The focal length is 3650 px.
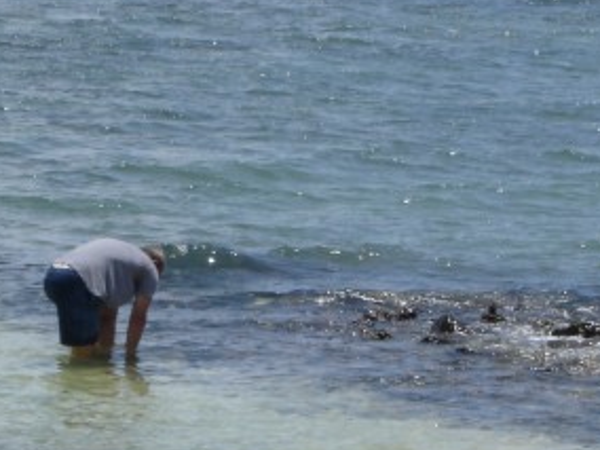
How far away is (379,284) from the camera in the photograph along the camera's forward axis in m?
26.0

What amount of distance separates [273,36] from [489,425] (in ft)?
98.2

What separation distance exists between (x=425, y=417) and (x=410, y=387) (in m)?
1.04

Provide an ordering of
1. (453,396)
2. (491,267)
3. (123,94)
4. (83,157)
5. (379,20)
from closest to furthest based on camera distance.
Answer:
1. (453,396)
2. (491,267)
3. (83,157)
4. (123,94)
5. (379,20)

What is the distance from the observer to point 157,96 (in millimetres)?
40092

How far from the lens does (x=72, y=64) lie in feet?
142

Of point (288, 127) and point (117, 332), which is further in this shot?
point (288, 127)

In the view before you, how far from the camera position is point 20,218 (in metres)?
28.8

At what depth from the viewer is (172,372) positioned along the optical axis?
21.3 metres

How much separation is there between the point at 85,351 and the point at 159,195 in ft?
32.5

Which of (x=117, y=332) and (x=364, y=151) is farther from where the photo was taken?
(x=364, y=151)

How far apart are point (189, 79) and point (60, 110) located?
4709mm

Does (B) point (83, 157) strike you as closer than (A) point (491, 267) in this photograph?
No

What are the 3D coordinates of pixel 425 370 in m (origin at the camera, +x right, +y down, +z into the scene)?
(0.75, 0.87, 21.69)

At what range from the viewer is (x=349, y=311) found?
24.4 meters

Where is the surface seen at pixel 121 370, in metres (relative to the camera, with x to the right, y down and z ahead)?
(-1.04, 0.85, 21.15)

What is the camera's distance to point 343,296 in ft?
82.3

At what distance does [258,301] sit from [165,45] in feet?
72.2

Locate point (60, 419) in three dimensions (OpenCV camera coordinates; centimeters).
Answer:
(-128, 104, 1952)

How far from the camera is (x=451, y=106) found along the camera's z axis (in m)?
40.4

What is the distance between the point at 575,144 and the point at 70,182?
745cm

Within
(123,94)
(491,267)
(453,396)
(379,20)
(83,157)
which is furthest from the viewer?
(379,20)

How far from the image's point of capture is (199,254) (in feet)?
88.4
